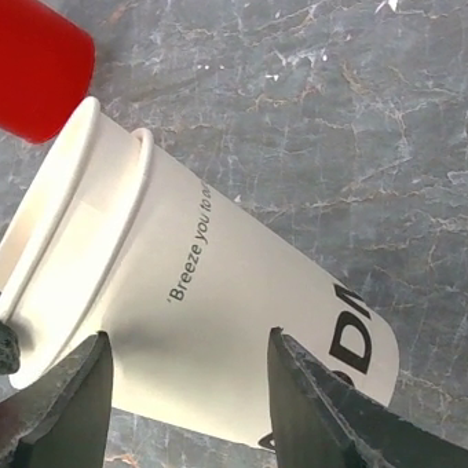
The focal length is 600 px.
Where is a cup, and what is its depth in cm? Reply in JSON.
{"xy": [207, 306], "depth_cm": 16.1}
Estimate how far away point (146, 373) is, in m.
0.162
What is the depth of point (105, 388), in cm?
13.3
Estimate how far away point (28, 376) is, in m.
0.152
